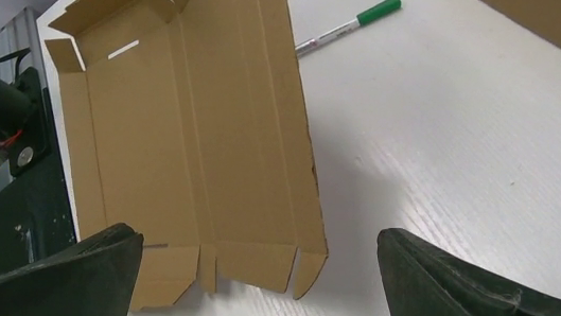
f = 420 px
The green-capped marker pen located at x=390, y=5 doesn't move. Which way, right or left, does the cardboard located at x=188, y=134 need to travel in the image to reach it?
right
To reach the green-capped marker pen located at x=390, y=5, which vertical direction in the picture must the cardboard located at x=188, y=134 travel?
up
